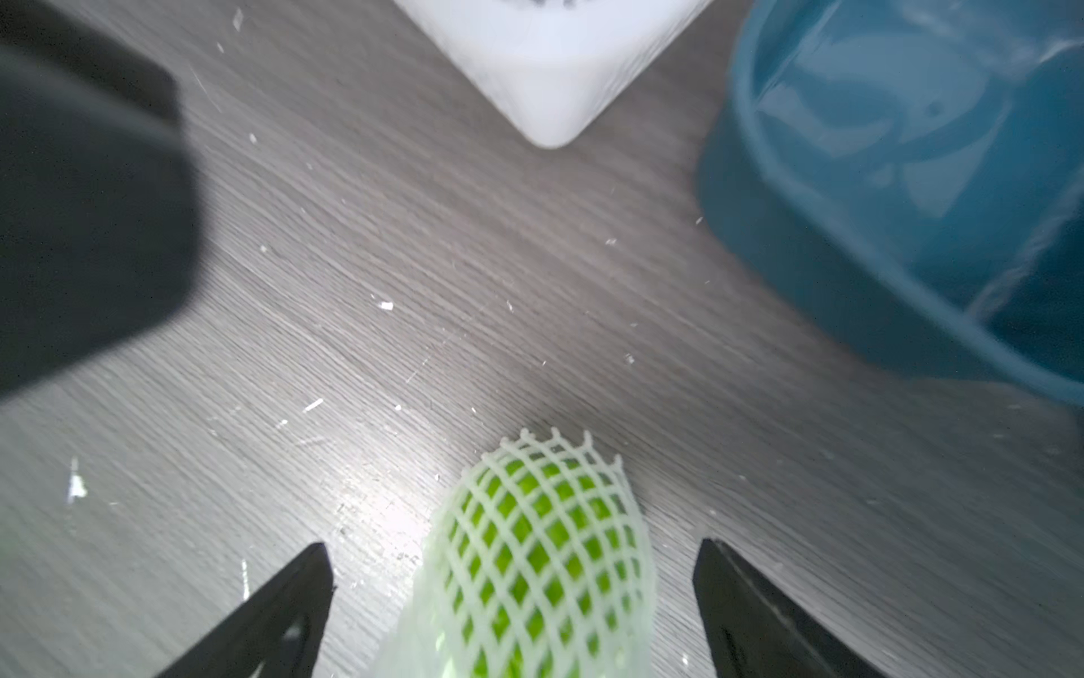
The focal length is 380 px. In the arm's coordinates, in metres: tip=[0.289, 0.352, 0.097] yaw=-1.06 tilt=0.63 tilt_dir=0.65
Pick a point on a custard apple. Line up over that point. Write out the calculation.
Custard apple: at (546, 552)
Where the gripper would land: (533, 526)
Gap right in the picture ≈ 0.003 m
Gap up in the picture ≈ -0.006 m
Picture right, in the arm's axes = (cos(yaw), sin(yaw)) = (cos(-1.06), sin(-1.06)) = (0.489, -0.872)
Picture up, in the arm's axes = (-sin(yaw), cos(yaw)) = (0.872, 0.489)
Move = gap right × picture right + gap up × picture up = 0.003 × (0.489, -0.872) + (-0.006) × (0.872, 0.489) = (-0.004, -0.006) m
New position = tip + move = (0.289, 0.352) + (-0.004, -0.006) = (0.285, 0.346) m
Distance to move = √((-0.004)² + (-0.006)²) = 0.007 m
Already lined up (within 0.02 m)? 0.007 < 0.02, so yes
